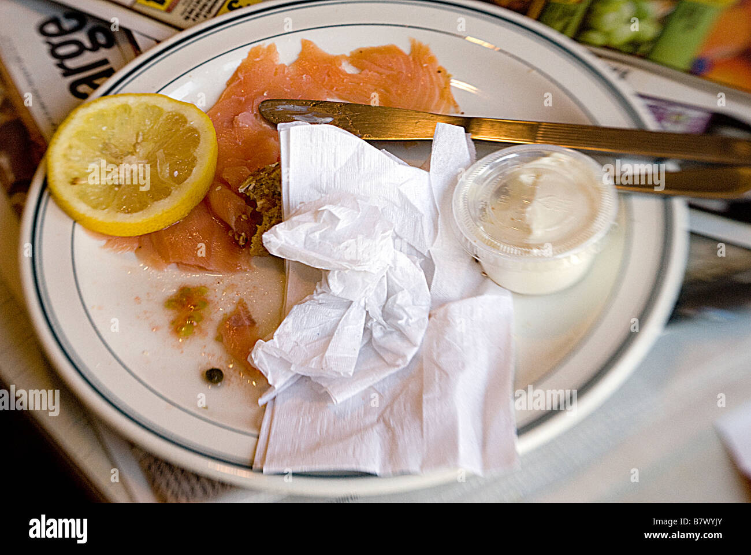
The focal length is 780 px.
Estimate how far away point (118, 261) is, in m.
0.304
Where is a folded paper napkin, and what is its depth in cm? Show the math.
Position in the image: (382, 317)
Opposite edges: (349, 133), (406, 470)
Span in the image = sqrt((406 - 349)**2 + (470 - 133)**2) = 342 px
Real span ~ 11.6 cm
Depth = focal length * real span / span in the image = 780 * 11.6 / 342 = 26.5 cm
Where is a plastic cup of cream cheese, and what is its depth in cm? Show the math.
Position in the image: (534, 215)
Opposite edges: (454, 221), (616, 209)
Span in the image = sqrt((616 - 454)**2 + (221 - 209)**2) = 162 px
Real span ~ 5.7 cm
Depth = focal length * real span / span in the image = 780 * 5.7 / 162 = 27.4 cm
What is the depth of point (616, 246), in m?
0.280
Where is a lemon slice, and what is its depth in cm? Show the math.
Position in the image: (132, 163)
Opposite edges: (48, 180), (216, 145)
Span in the image = sqrt((216 - 48)**2 + (180 - 145)**2) = 172 px
Real span ~ 6.8 cm
Depth = focal length * real span / span in the image = 780 * 6.8 / 172 = 30.8 cm
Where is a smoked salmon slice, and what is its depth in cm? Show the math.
Position in the image: (261, 136)
Opposite edges: (138, 254), (415, 40)
Span in the image = sqrt((415 - 138)**2 + (254 - 40)**2) = 350 px
Real span ~ 15.1 cm
Depth = focal length * real span / span in the image = 780 * 15.1 / 350 = 33.7 cm
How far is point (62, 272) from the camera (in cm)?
29.0
